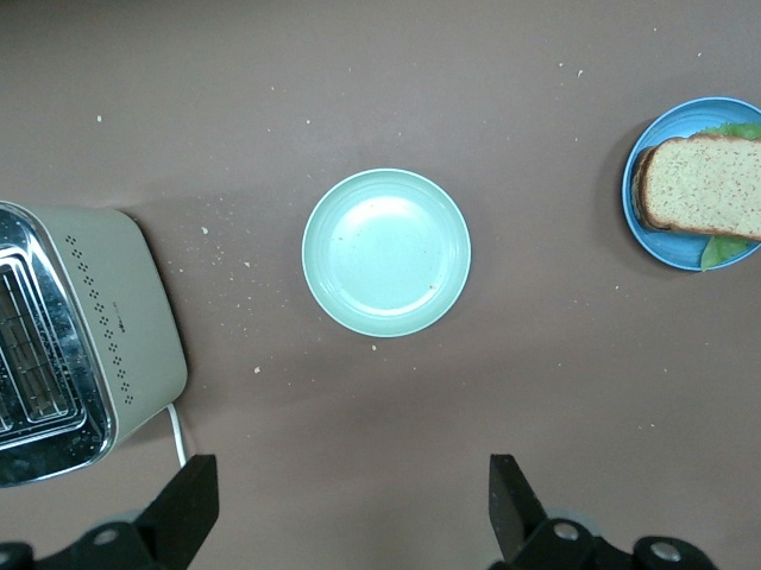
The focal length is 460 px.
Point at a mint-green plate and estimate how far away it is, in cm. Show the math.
Position in the image: (387, 240)
Endpoints: (302, 252), (470, 252)
Span in pixels = 470 - 302 = 168 px
Real span ≈ 19.8 cm
Distance = focal length · real span / span in pixels = 460 · 19.8 / 168 = 54.2 cm
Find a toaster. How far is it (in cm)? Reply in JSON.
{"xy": [93, 361], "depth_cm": 40.1}
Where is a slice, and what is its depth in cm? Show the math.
Position in the image: (696, 183)
Endpoints: (694, 232), (704, 134)
Span in pixels = √((704 - 694)² + (232 - 134)²) = 99 px
Real span ≈ 11.1 cm
Distance = focal length · real span / span in pixels = 460 · 11.1 / 99 = 51.6 cm
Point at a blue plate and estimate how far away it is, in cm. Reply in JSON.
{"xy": [680, 249], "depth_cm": 55.4}
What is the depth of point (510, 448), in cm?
59.9
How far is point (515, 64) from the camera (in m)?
0.54
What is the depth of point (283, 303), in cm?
57.2
